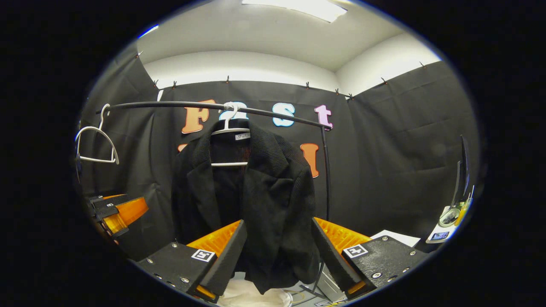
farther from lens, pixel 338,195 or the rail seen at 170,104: pixel 338,195
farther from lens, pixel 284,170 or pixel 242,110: pixel 242,110
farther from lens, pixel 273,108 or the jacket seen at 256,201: pixel 273,108
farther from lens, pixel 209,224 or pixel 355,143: pixel 355,143
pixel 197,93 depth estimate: 961 millimetres
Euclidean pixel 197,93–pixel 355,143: 1592 millimetres
